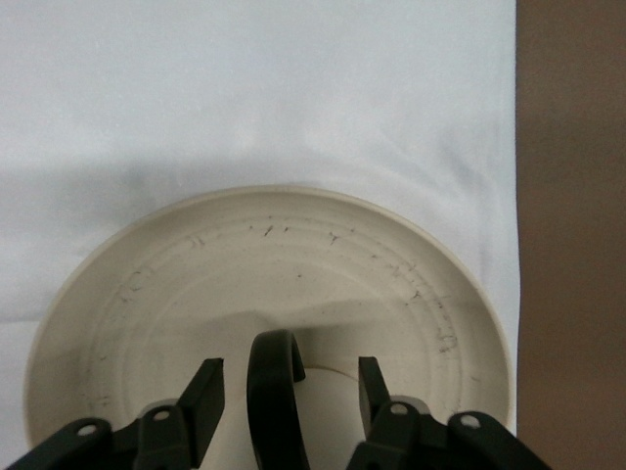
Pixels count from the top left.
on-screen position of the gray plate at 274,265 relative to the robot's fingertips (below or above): above
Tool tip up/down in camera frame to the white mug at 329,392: down
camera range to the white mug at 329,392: 6.9 inches
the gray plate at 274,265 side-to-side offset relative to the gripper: left: 0.3 inches
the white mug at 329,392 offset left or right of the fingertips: right: 0.7 inches
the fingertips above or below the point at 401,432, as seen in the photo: above
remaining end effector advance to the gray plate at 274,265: 1.0 inches
